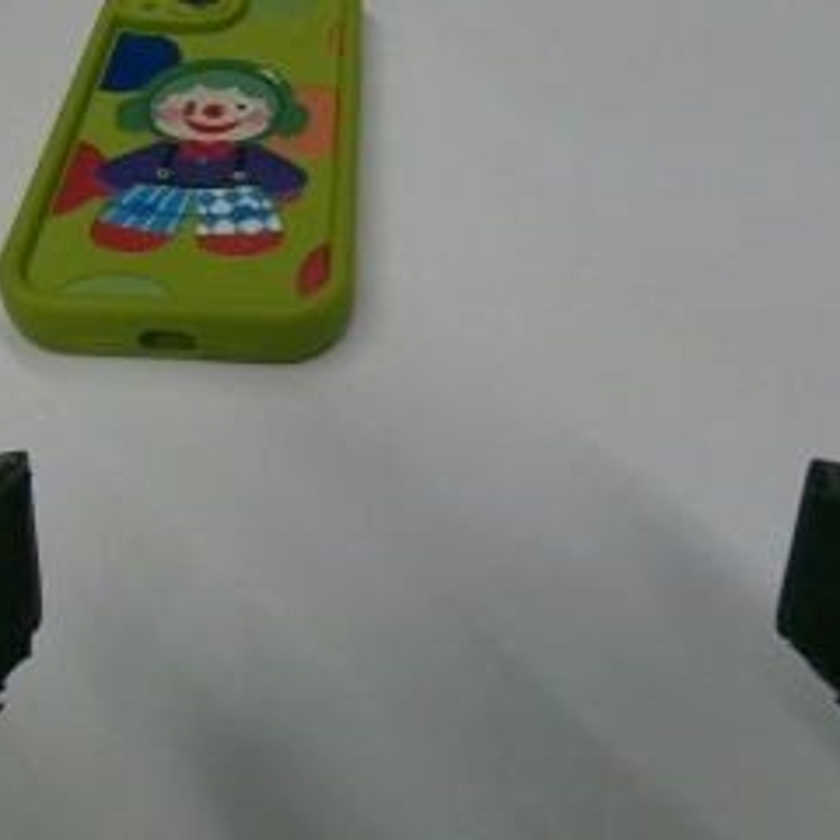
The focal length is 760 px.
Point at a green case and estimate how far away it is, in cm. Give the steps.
Pixel: (180, 239)
Edge pixels: (36, 171), (354, 182)
Apparent size = √((354 - 36)² + (182 - 171)²) = 318 px
Real size ≈ 7.4 cm
Depth = focal length × real size / apparent size = 760 × 7.4 / 318 = 17.7 cm
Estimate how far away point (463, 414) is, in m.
0.154
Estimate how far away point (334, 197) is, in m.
0.174
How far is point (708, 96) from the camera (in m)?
0.219
